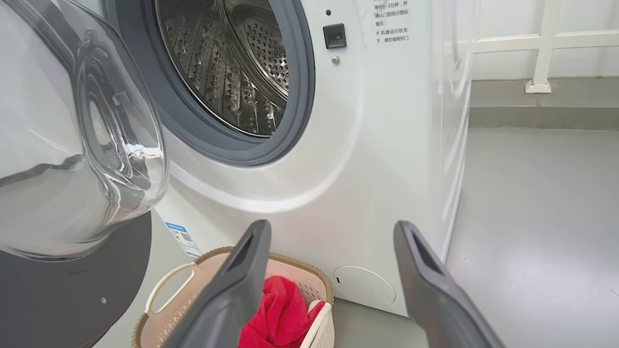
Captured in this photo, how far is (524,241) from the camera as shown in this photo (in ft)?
2.08

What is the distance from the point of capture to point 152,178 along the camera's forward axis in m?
0.37

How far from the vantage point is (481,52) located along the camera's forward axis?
43.74 inches

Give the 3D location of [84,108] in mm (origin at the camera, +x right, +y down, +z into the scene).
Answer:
(-225, -64, 322)

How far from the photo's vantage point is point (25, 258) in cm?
26.9

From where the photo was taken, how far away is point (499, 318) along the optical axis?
0.50m

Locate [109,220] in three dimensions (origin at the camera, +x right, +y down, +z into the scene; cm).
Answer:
(-20.9, 4.9, 32.7)

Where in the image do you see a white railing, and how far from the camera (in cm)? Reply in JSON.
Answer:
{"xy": [544, 39], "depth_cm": 99.4}

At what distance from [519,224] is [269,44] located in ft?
2.28

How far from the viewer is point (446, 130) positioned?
0.40 meters

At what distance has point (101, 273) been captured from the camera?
0.34m

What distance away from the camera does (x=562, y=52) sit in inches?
42.59

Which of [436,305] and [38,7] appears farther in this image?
[38,7]

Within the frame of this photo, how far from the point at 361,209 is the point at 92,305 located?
1.063 ft

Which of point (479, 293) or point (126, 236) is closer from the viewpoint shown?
point (126, 236)

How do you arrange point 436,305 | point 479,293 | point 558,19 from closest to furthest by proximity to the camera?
point 436,305, point 479,293, point 558,19

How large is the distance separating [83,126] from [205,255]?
343 millimetres

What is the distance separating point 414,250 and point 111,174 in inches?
13.33
